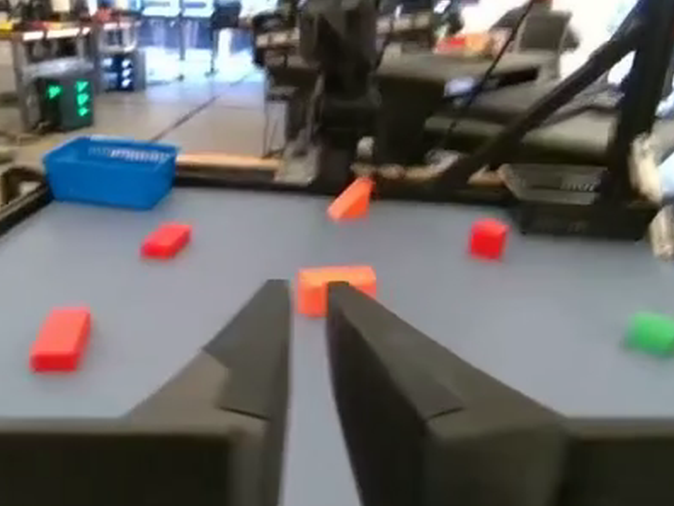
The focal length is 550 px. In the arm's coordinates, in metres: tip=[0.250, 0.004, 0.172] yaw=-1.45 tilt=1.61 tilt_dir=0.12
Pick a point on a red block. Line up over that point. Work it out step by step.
Red block: pixel (58, 348)
Where the gripper would land: below the image
Error right in the image ~ -0.149 m
Error up in the image ~ 0.238 m
Image right, in the arm's axes = (cos(yaw), sin(yaw)) = (cos(-1.45), sin(-1.45)) = (0.121, -0.993)
Image up, in the arm's axes = (-sin(yaw), cos(yaw)) = (0.993, 0.121)
Move = error right * image right + error up * image up = -0.149 * (0.121, -0.993) + 0.238 * (0.993, 0.121) = (0.218, 0.177) m
New position = tip + move = (0.250, 0.004) + (0.218, 0.177) = (0.468, 0.181) m
Length of the move = sqrt(0.218**2 + 0.177**2) = 0.281 m
Lined up before the move (within 0.02 m)? 0.281 >= 0.02, so no
